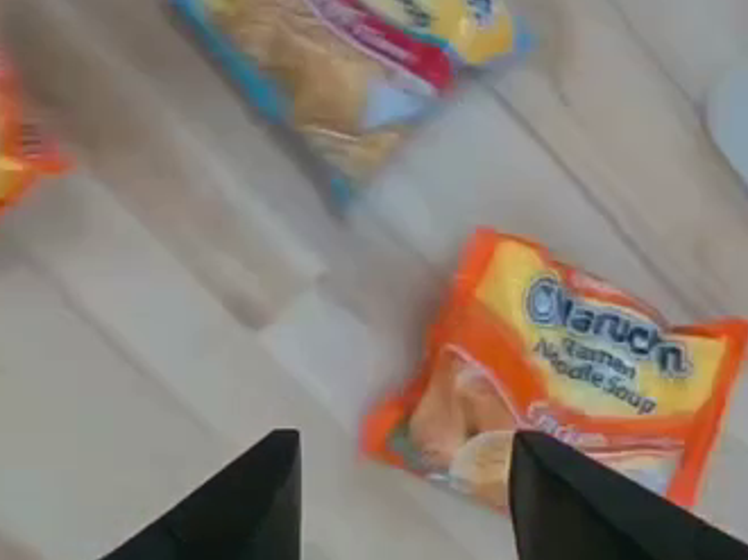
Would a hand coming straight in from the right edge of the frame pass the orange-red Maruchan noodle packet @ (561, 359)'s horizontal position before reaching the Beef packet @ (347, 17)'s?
yes
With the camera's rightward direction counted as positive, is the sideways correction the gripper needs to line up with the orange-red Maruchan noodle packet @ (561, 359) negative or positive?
positive
